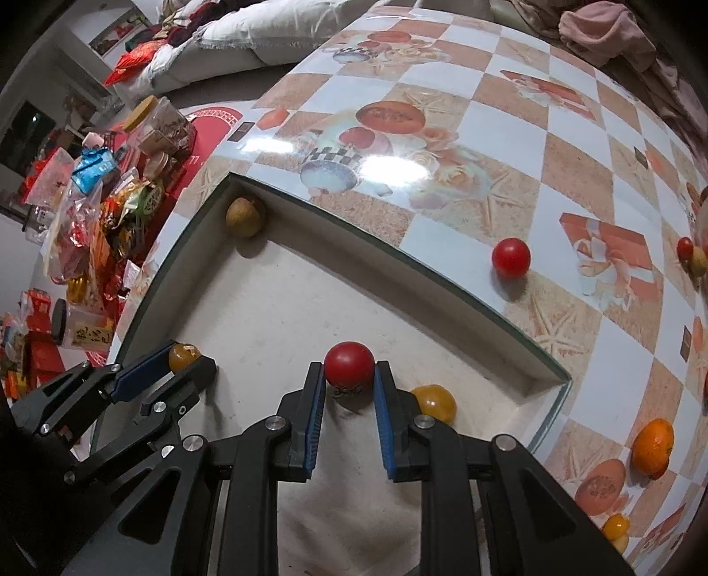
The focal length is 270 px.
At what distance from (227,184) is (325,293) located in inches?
3.59

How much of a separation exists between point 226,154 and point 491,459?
26.5cm

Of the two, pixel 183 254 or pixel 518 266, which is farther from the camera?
pixel 183 254

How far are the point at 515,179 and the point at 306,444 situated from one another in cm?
17.9

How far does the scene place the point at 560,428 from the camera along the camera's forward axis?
0.333 feet

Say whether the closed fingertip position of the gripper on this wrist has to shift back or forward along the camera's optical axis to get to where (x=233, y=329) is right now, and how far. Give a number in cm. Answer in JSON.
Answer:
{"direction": "forward", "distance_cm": 2.2}

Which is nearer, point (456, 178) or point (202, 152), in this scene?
point (456, 178)

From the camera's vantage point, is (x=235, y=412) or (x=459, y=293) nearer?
(x=459, y=293)

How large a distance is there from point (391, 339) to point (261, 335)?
0.07 meters

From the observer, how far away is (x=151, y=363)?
0.13m

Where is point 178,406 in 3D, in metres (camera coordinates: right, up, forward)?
(-0.084, -0.051, 0.108)

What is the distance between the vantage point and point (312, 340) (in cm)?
13.9

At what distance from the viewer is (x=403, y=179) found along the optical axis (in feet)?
0.50

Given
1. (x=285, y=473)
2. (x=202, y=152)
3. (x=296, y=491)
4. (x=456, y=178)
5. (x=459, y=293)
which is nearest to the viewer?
(x=285, y=473)

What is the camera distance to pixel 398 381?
12.6cm

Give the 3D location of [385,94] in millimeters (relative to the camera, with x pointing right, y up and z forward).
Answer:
(30, 169, 173)

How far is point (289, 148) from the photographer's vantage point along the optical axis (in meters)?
0.18

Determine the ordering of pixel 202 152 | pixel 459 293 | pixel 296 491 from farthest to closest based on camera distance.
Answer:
pixel 202 152 → pixel 296 491 → pixel 459 293

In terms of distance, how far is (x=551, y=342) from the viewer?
114mm

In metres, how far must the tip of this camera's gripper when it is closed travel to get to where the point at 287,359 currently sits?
0.04

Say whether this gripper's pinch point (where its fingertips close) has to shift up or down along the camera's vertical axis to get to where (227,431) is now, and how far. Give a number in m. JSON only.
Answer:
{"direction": "down", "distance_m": 0.040}

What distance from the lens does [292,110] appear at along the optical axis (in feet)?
0.62

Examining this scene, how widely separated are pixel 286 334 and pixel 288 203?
0.07m

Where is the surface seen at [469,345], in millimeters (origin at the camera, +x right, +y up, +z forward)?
(59, -21, 121)

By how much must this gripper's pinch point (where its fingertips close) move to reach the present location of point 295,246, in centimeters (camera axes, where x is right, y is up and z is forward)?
(-3.1, 6.9, 2.5)

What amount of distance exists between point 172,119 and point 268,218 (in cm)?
61.0

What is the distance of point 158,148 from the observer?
441 millimetres
